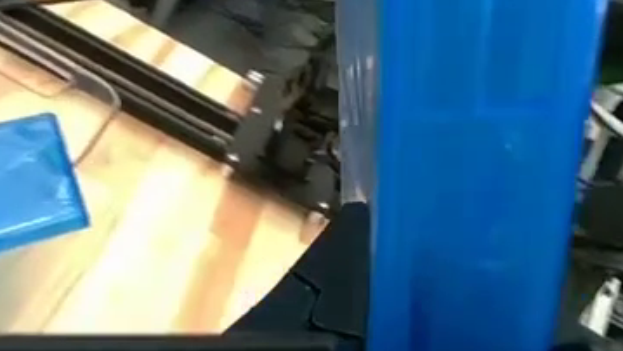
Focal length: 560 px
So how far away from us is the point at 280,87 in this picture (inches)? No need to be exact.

28

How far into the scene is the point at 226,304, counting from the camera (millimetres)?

479

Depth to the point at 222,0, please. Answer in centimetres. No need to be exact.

250

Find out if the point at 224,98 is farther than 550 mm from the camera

Yes.

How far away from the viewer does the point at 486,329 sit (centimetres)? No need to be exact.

5

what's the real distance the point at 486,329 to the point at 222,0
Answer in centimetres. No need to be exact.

261

